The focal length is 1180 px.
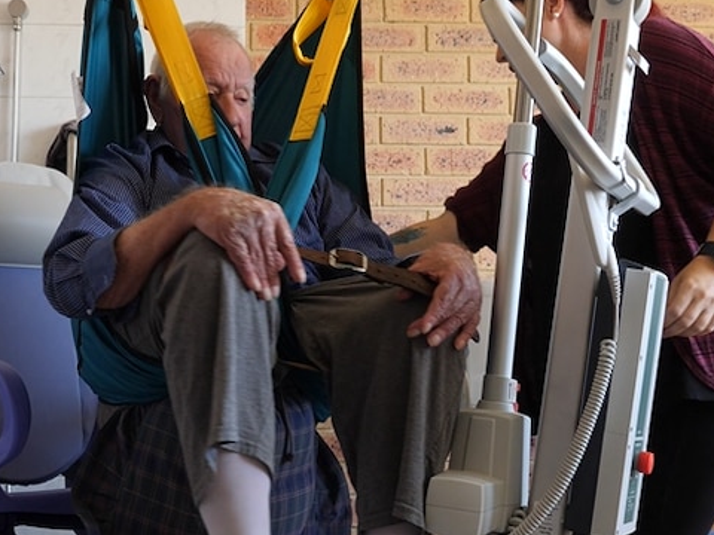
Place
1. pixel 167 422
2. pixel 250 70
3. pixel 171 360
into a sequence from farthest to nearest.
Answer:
pixel 250 70, pixel 167 422, pixel 171 360

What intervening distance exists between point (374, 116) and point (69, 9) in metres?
0.98

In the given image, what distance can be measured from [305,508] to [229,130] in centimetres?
56

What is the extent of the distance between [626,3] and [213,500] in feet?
2.62

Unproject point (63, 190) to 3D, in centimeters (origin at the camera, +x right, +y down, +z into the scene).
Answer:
(-61, -16, 242)

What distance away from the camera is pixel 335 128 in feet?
6.15

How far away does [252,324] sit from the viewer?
1.35m

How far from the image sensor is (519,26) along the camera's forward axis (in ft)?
5.03

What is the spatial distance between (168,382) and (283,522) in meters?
0.36

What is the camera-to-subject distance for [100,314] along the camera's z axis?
1.54 m

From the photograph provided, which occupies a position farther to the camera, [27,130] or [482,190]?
[27,130]

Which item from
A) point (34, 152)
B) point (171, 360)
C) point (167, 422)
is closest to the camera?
point (171, 360)

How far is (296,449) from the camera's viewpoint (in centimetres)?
164

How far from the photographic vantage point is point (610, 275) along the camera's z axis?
1.44m

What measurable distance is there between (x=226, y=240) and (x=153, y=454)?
0.42 meters

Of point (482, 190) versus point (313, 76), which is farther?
point (482, 190)

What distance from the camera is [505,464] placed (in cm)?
141

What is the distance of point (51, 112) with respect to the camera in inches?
139

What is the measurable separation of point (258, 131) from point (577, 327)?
0.77m

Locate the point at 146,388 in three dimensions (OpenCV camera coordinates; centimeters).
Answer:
(-29, 17, 162)

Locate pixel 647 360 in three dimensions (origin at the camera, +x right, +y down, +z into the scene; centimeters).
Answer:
(36, 11, 146)

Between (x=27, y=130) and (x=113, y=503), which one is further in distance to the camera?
(x=27, y=130)

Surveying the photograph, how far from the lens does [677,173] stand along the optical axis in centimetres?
185
